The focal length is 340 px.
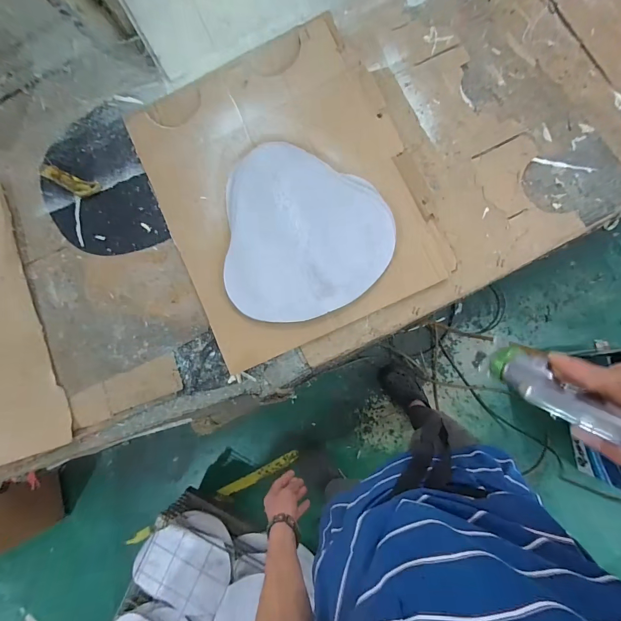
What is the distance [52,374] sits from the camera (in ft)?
2.33

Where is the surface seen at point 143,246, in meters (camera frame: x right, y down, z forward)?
(-0.360, -0.138, 0.727)

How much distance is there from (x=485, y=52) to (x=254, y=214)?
24.94 inches

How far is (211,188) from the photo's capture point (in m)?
0.72

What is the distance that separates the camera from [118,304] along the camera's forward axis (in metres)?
0.71

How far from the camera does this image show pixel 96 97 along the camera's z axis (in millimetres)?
763

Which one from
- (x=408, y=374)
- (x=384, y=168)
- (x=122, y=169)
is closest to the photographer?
(x=384, y=168)

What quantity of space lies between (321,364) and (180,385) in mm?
299

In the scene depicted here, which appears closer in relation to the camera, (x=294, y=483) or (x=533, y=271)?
(x=294, y=483)

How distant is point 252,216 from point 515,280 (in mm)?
1140

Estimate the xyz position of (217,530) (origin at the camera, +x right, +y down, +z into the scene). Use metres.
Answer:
(-0.316, 0.748, 1.142)

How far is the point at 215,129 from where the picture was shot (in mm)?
722

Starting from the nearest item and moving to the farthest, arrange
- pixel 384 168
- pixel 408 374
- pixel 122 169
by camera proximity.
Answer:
pixel 384 168, pixel 122 169, pixel 408 374

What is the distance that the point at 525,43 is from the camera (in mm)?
745

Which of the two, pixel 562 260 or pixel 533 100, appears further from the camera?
pixel 562 260

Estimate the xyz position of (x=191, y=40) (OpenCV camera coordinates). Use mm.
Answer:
(-257, -582, 725)

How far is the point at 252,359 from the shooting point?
69.4 cm

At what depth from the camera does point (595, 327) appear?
4.273 ft

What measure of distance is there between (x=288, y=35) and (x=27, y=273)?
0.75 metres

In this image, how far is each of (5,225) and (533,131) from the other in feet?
3.79

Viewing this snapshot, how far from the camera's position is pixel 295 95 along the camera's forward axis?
28.14 inches

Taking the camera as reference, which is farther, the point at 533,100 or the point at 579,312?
the point at 579,312

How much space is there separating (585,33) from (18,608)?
2.73m
